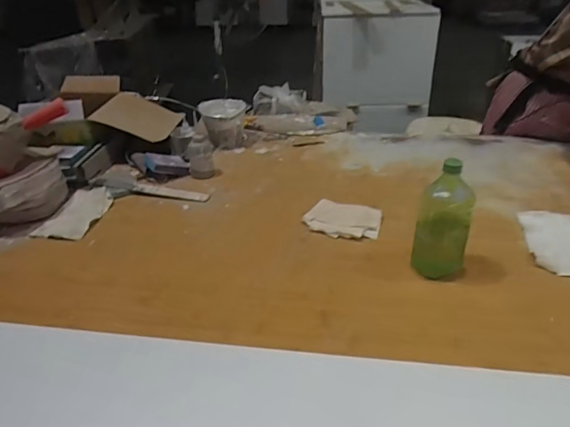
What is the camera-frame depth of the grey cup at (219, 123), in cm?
130.9
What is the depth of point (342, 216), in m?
0.901
